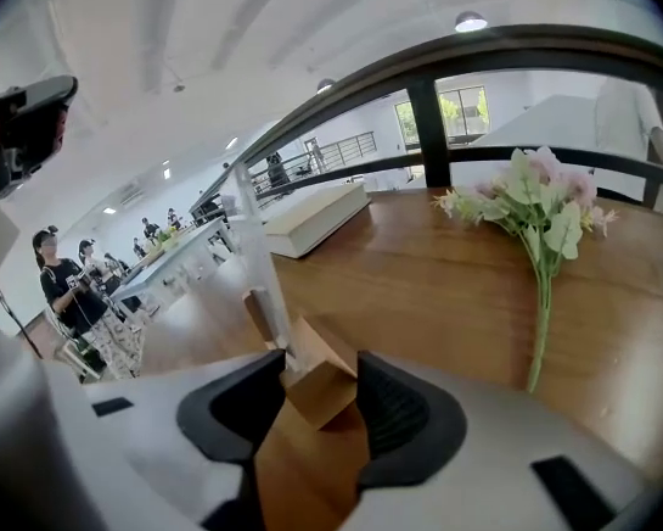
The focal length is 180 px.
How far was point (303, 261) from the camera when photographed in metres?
0.279

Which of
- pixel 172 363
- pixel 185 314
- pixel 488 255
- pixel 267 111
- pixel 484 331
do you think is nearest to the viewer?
pixel 484 331

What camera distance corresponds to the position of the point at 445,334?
0.386 feet

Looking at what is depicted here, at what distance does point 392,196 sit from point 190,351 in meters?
0.453

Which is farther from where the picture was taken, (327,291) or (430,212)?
(430,212)

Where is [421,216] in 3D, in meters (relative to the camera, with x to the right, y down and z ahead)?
(0.139, -0.075, 0.263)

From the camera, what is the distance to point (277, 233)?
28.4cm

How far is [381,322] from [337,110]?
519 millimetres

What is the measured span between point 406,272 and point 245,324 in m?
0.202

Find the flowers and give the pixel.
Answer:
(544,203)

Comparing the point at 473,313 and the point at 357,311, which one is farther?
the point at 357,311

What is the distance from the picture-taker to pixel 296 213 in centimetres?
34.1

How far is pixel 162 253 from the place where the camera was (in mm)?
1130

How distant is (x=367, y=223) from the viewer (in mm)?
307

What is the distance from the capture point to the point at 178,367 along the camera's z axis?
0.182 m

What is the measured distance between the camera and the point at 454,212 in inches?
8.49

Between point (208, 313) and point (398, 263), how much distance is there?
0.297 m

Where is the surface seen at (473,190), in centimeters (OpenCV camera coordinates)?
(17.0, -8.7, 17.9)
